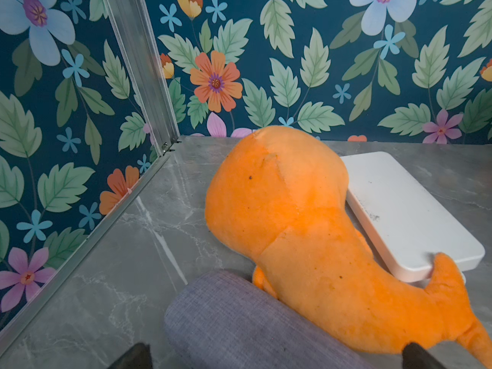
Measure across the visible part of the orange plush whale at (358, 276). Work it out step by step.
Real size ≈ 19.6 cm
Edges: (226, 156), (434, 345)
Size in pixels = √((434 - 226)² + (345 - 156)²) = 281 px
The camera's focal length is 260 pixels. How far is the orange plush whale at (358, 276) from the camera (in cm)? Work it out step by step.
Distance = focal length × real size / size in pixels = 260 × 19.6 / 281 = 18.1 cm
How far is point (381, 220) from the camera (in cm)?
20.0
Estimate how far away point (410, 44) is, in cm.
35.4
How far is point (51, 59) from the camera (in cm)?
28.5
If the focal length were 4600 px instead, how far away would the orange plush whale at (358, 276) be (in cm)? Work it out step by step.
Distance = focal length × real size / size in pixels = 4600 × 19.6 / 281 = 320.9 cm
